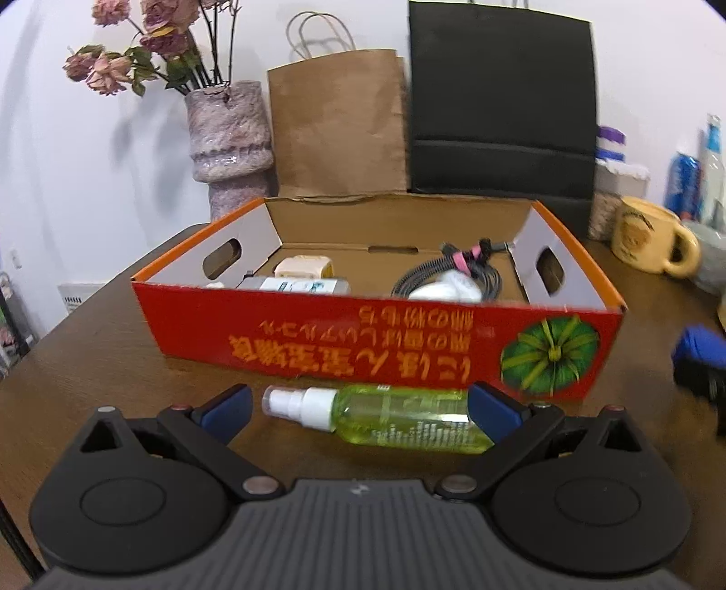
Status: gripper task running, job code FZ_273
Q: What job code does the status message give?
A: The status message gives the job code FZ_273.
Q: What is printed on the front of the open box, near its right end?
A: A round green design with lines spreading out from its centre is printed there.
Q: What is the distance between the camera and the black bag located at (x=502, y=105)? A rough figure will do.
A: 35 cm
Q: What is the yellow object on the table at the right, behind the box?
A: A mug
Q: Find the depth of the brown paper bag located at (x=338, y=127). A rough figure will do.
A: 44 cm
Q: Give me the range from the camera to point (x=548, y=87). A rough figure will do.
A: 32 cm
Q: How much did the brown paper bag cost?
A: Can't tell from the photo
